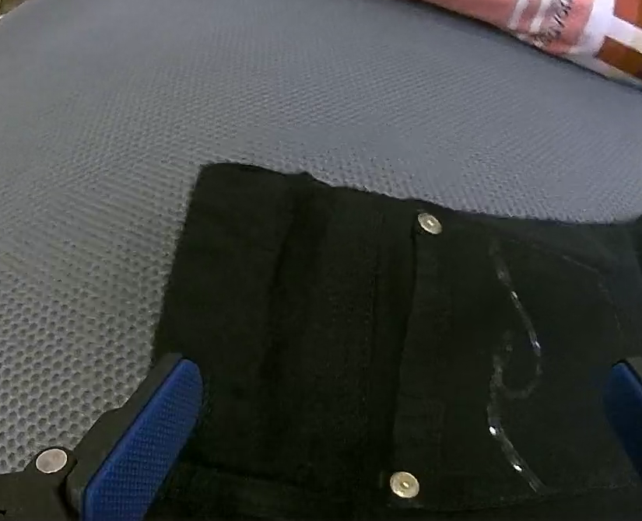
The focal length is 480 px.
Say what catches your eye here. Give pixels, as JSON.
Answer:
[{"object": "grey mesh mattress", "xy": [88, 173]}]

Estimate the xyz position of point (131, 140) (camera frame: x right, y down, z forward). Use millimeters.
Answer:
(-123, -72, 281)

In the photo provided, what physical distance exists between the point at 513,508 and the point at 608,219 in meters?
0.221

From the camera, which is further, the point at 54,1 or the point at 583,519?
the point at 54,1

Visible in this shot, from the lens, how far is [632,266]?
227 mm

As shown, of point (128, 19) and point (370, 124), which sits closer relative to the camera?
point (370, 124)

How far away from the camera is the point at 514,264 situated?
206 mm

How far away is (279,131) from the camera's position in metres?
0.300

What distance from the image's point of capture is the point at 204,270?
0.176 meters

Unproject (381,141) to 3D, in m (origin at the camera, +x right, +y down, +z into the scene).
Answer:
(0.039, -0.078, 0.306)

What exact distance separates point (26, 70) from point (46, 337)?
0.245m

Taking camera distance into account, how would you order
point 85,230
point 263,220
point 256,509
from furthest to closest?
point 85,230
point 263,220
point 256,509

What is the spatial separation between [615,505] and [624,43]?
0.438 metres

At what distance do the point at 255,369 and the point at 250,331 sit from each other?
1.4 centimetres

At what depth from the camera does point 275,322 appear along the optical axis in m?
0.174

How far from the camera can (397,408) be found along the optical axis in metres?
0.172

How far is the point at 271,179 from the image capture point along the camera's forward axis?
20.7 centimetres

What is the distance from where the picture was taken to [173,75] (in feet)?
1.070
